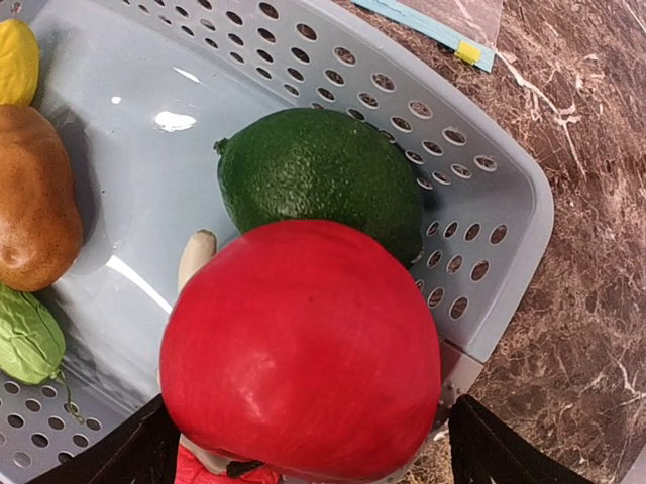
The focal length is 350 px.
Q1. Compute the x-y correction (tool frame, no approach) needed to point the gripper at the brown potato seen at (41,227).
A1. left 114 millimeters; up 44 millimeters

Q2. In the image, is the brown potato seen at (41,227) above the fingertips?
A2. yes

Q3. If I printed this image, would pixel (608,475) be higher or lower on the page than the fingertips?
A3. lower

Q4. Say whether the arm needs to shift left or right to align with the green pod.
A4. left

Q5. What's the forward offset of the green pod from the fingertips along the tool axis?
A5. about 25 millimeters

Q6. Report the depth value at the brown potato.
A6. about 113 millimeters

